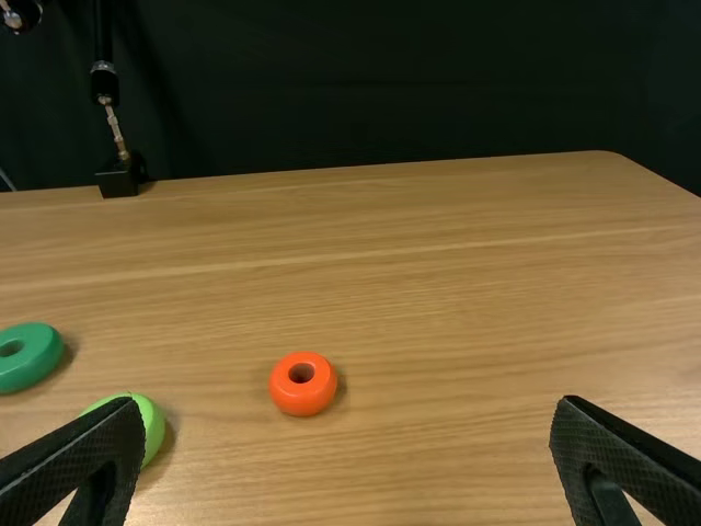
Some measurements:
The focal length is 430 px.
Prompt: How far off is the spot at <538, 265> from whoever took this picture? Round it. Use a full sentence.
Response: The depth of the spot at <538, 265> is 16 inches.

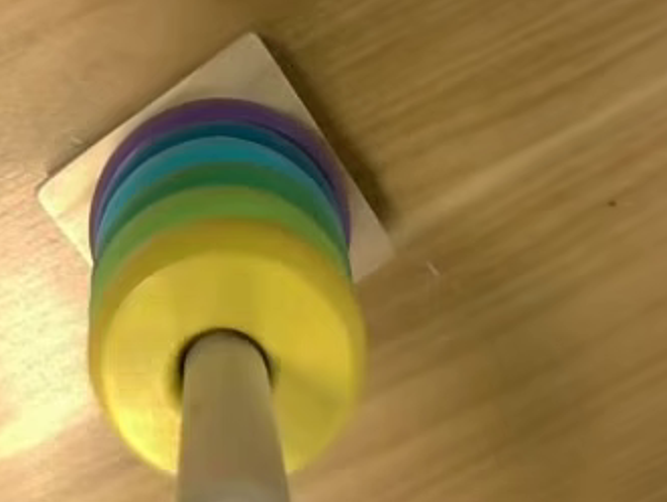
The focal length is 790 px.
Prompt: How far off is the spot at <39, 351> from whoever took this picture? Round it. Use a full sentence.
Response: The depth of the spot at <39, 351> is 11 inches.

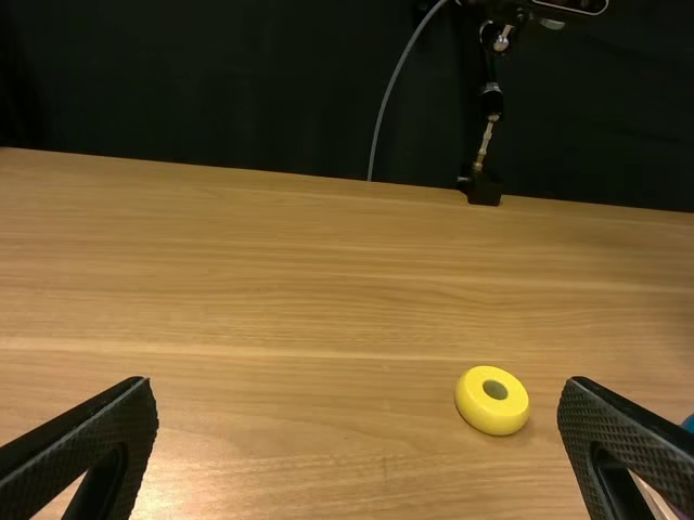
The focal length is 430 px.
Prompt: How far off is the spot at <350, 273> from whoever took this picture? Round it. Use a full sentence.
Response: The depth of the spot at <350, 273> is 16 inches.

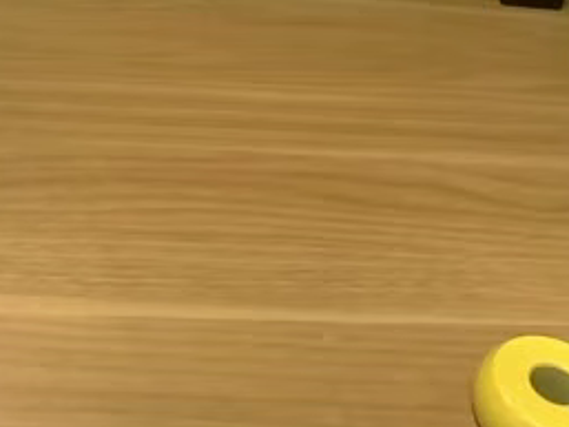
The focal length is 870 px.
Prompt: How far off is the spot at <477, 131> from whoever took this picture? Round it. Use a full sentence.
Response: The depth of the spot at <477, 131> is 18 inches.

